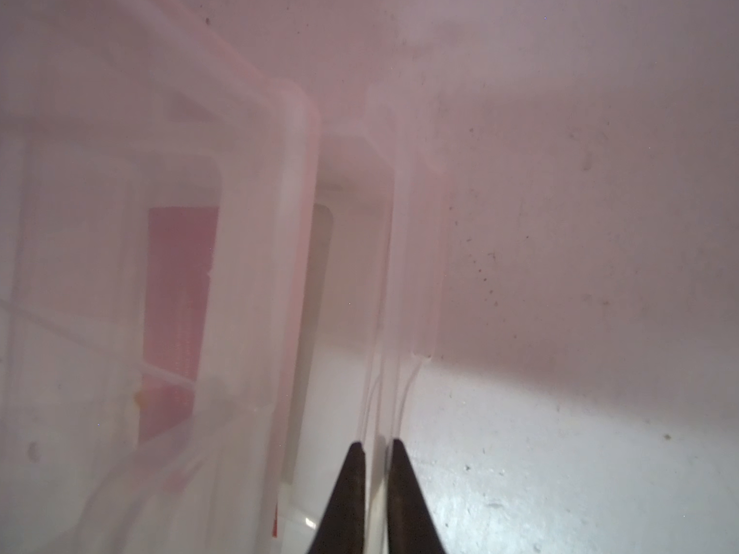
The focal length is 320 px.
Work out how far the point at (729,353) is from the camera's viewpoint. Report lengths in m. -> About 0.104 m.
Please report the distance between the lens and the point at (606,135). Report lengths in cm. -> The point at (606,135) sits about 11.7 cm away.
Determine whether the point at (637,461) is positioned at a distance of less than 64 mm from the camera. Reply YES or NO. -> NO
